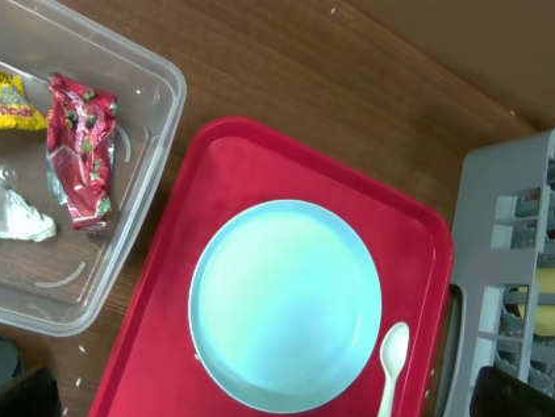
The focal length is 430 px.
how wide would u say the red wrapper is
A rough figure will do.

around 46 millimetres

